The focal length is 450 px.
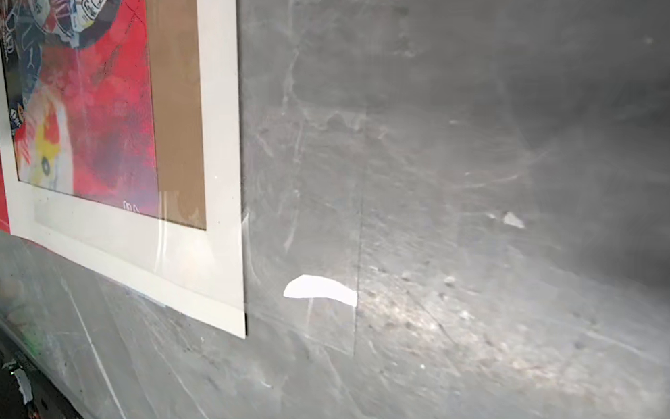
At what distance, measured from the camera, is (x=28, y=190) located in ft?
1.143

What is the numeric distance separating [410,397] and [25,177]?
349 millimetres

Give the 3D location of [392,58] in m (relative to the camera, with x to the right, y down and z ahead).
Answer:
(0.017, -0.048, 0.163)

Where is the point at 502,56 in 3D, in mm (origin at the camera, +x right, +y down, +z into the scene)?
(46, -42, 146)

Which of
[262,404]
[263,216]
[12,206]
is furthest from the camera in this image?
[12,206]

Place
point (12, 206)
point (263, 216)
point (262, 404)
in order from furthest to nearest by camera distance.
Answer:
point (12, 206)
point (262, 404)
point (263, 216)

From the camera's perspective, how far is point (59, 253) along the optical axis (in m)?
0.332

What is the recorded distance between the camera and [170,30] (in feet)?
0.716

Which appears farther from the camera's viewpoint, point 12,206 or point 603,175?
point 12,206

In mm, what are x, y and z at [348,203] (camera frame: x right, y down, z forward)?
(3, -2, 181)

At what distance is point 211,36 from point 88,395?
12.04 inches

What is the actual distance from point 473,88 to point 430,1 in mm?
30

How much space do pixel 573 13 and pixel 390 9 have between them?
0.052 m

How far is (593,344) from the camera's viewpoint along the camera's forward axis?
14.6 cm

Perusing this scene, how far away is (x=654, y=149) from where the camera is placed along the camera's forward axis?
132 millimetres

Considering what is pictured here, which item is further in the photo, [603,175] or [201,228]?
[201,228]

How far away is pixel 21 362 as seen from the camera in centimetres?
41.1

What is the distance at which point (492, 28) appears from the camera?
14.6 centimetres

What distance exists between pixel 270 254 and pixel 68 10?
0.208 m

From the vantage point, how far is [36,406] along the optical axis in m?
0.396

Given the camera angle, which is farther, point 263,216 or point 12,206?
point 12,206

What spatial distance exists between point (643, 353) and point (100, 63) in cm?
27.8

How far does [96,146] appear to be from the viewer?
0.274 m
